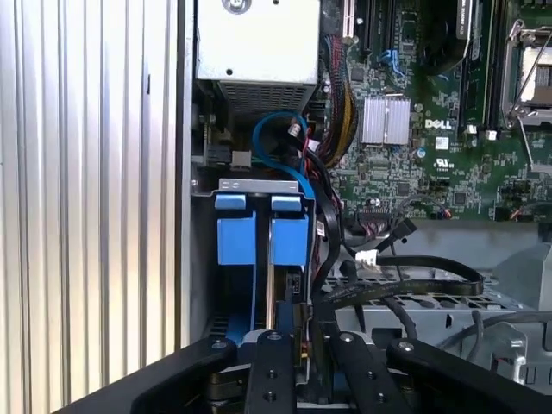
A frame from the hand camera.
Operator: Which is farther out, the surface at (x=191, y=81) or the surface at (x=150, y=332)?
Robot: The surface at (x=150, y=332).
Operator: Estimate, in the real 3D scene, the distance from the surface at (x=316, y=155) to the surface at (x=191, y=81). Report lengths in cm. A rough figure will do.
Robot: 11 centimeters.
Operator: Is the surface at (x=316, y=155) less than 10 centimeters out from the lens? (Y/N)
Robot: N.
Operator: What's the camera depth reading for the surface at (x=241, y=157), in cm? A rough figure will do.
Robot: 24 centimeters.
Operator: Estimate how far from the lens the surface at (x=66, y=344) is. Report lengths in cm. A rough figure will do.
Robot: 35 centimeters.
